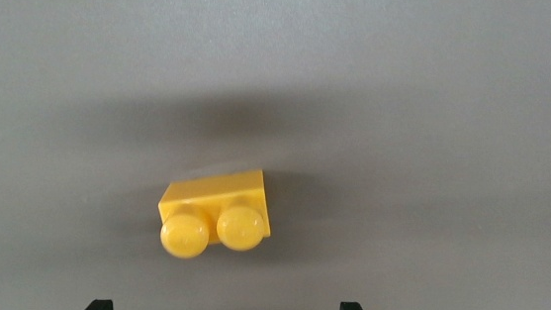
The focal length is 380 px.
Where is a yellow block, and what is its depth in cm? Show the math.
Position in the image: (213, 210)
Edges: (162, 222), (266, 208)
Span in the image = sqrt((266 - 162)^2 + (222 - 208)^2) = 105 px
True span ≈ 6.1 cm
Depth = focal length * true span / span in the image = 380 * 6.1 / 105 = 22.1 cm
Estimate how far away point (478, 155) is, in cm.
25.5
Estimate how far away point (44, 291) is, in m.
0.283
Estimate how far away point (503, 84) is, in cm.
24.0
